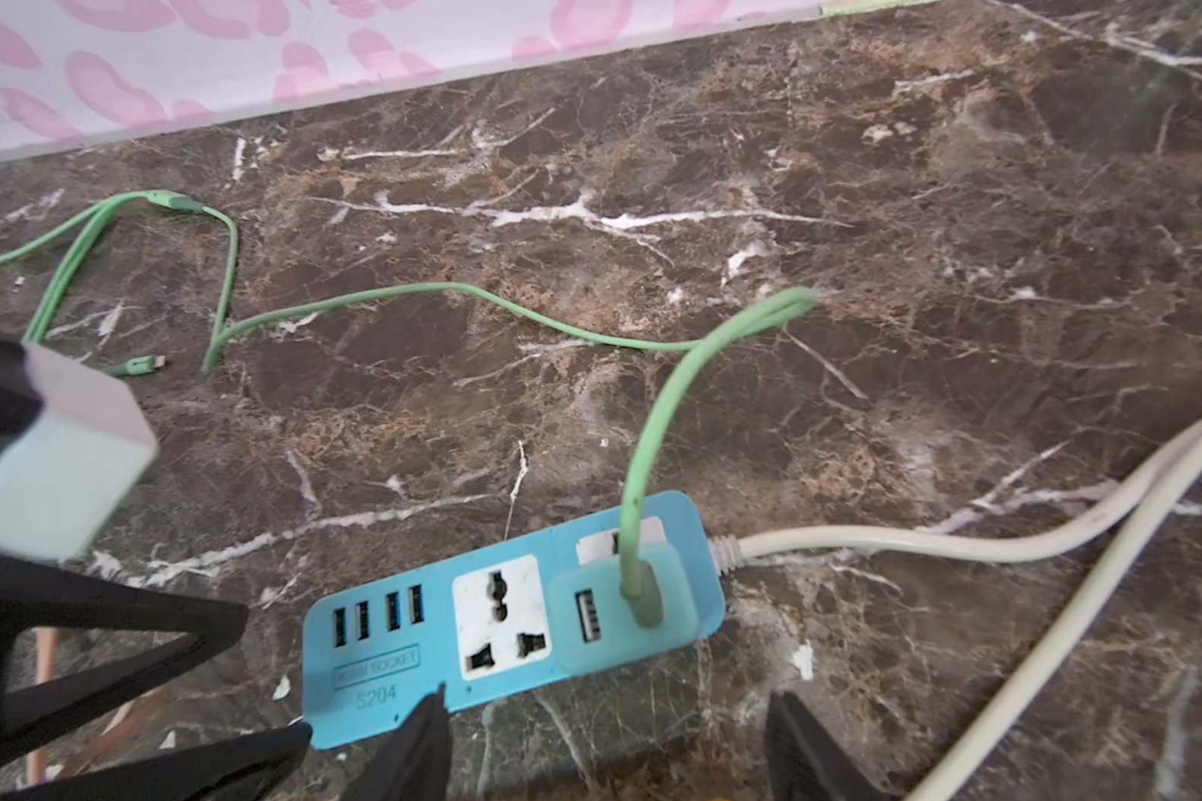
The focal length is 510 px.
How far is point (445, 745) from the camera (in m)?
0.089
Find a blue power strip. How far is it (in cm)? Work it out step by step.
Position in the image: (388, 634)
Opposite edges: (303, 681), (711, 557)
Span in pixels = √((711 - 303)² + (681 - 557)²) = 426 px
Actual span ≈ 15.8 cm
Depth = focal length · actual span / span in pixels = 510 · 15.8 / 426 = 18.9 cm
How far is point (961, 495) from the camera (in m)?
0.210
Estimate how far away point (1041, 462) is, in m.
0.210
